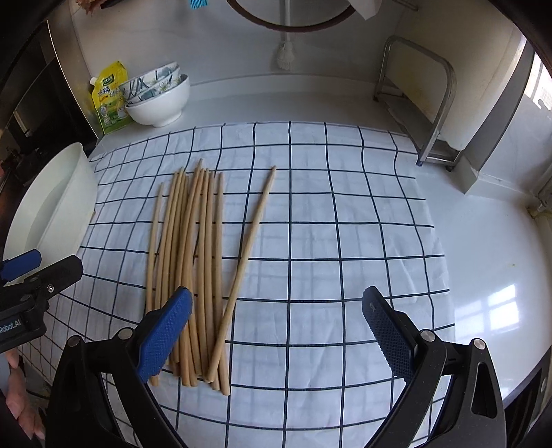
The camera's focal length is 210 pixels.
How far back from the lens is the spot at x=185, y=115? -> Depth: 350 millimeters.
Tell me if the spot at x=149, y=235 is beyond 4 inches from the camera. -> yes
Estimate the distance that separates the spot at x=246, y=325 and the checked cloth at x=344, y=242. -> roughly 120 millimeters
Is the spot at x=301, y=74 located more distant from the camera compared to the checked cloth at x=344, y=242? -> yes
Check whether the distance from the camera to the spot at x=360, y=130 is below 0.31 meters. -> yes
